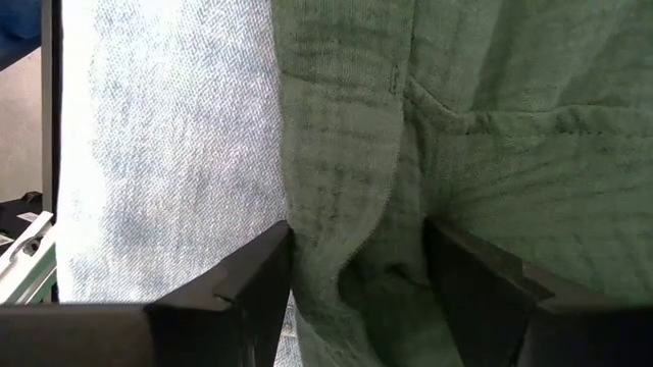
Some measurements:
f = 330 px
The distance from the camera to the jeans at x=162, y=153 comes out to 10.0 centimetres.
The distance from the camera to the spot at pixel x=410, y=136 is 9.8 centimetres.
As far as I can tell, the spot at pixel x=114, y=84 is 9.8 centimetres from the camera.
